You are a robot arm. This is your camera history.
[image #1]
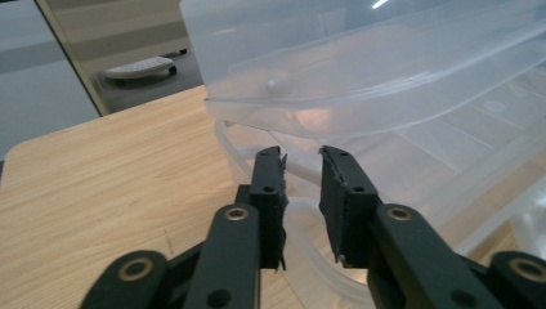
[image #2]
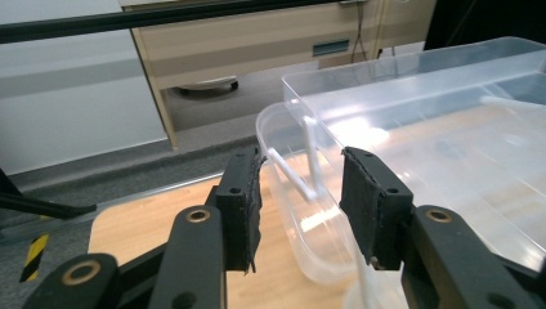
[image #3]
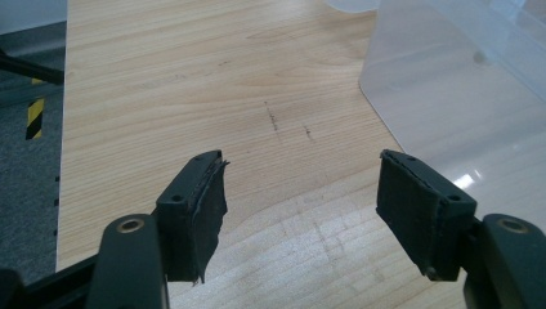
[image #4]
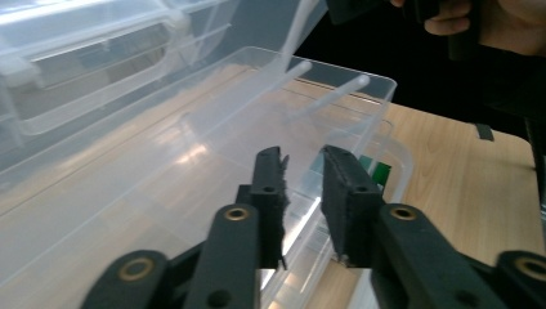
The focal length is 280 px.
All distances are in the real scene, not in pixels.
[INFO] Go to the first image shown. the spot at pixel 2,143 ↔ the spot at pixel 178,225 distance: 54 in
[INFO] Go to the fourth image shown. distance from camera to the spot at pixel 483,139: 18 in
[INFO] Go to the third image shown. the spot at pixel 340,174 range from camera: 7 in
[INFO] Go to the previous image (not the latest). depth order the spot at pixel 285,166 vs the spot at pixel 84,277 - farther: the spot at pixel 285,166
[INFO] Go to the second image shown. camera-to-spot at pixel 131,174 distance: 52 in
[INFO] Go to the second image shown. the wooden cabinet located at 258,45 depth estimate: 52 in
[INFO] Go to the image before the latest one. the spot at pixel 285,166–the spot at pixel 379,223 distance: 3 in
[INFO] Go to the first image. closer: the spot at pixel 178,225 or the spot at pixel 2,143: the spot at pixel 178,225
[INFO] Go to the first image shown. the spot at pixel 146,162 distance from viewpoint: 14 in
